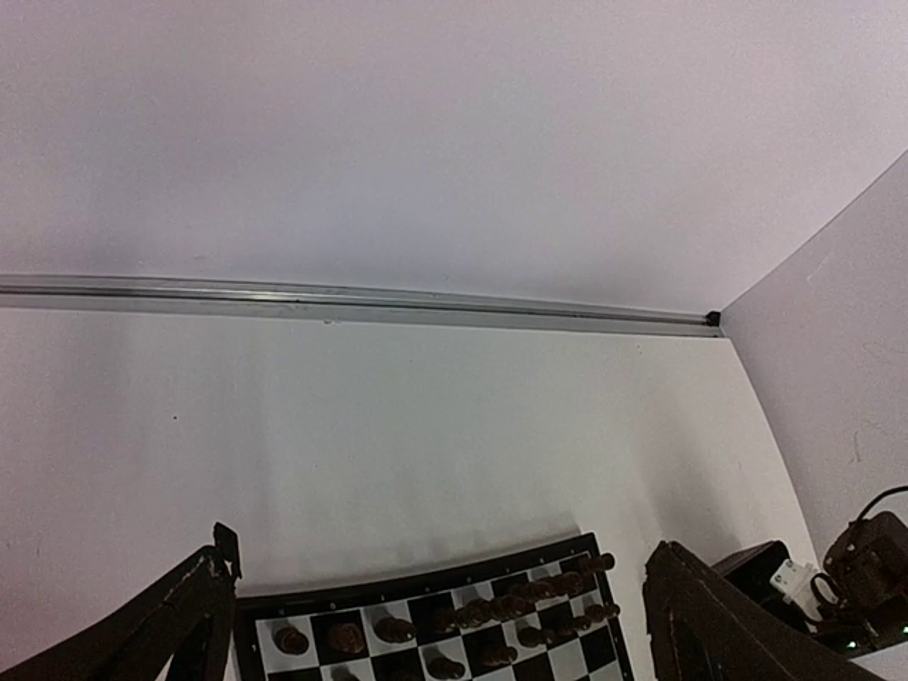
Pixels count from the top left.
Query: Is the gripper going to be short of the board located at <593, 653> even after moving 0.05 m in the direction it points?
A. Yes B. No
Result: A.
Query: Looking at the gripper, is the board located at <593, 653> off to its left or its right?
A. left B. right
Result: B.
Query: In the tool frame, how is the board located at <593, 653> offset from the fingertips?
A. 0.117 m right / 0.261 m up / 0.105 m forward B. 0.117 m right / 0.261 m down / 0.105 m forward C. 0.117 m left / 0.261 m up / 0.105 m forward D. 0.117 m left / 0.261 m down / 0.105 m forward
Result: B.
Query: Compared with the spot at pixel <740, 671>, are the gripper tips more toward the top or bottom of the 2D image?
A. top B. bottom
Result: A.
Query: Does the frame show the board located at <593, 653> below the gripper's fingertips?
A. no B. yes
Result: B.
